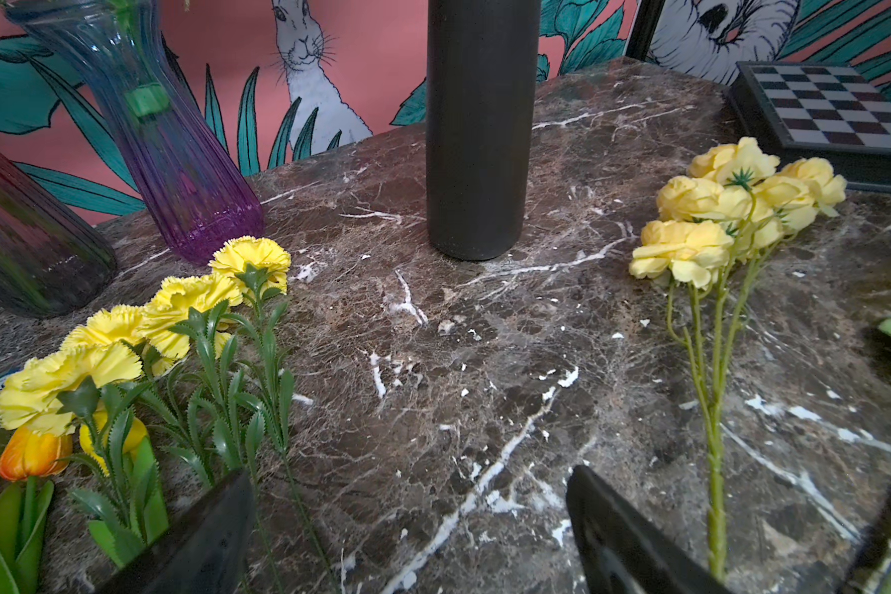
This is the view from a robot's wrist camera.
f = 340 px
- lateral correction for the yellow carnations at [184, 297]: left
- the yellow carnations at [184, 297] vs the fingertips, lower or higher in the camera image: higher
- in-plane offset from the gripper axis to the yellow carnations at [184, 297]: left: 17.4 cm and down: 3.5 cm
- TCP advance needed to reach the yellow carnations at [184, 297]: 17.3 cm
